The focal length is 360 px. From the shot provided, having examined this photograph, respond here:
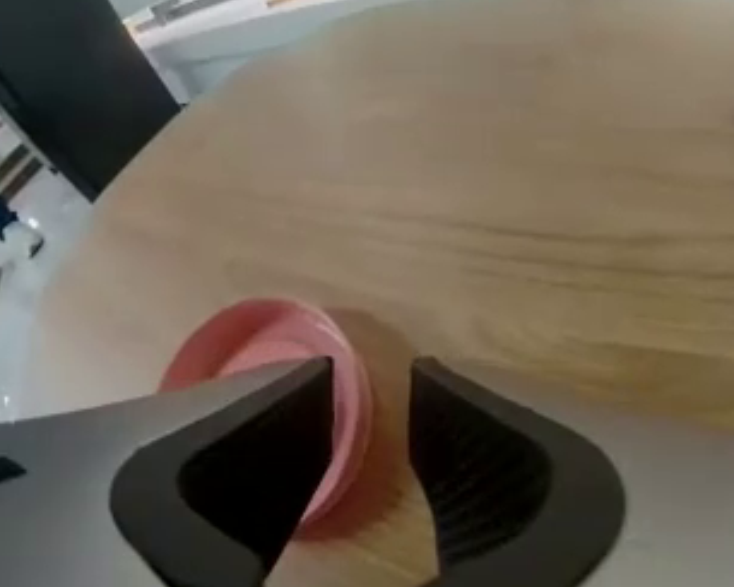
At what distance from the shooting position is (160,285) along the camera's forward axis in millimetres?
196

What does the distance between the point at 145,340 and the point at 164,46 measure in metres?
1.297

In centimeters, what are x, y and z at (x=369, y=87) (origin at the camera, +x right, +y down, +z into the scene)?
(0.1, -14.3, 22.7)

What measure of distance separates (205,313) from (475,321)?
12.4cm

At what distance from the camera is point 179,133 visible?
30.1 centimetres

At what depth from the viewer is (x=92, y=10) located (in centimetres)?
59.5

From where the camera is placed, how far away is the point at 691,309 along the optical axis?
0.101 meters

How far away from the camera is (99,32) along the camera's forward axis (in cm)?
63.8

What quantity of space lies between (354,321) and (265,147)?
151 mm

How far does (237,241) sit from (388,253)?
89 millimetres

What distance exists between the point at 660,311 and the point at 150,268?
0.252m

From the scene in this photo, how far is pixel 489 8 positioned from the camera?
0.784 ft

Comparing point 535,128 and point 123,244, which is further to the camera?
point 123,244

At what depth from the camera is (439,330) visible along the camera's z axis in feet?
0.433

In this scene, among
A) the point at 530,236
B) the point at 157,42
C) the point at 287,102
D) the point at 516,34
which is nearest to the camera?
the point at 530,236

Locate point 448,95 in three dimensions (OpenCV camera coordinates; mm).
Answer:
(51, -118, 194)

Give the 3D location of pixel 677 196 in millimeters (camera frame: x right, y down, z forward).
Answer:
(127, -31, 117)

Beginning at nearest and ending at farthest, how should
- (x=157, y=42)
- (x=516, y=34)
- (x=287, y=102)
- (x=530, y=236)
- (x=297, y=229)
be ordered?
(x=530, y=236), (x=297, y=229), (x=516, y=34), (x=287, y=102), (x=157, y=42)

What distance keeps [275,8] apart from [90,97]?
1.775ft

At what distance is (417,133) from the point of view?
185mm

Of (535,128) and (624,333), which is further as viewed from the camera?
(535,128)

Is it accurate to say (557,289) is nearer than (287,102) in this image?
Yes

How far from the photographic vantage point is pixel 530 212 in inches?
5.50
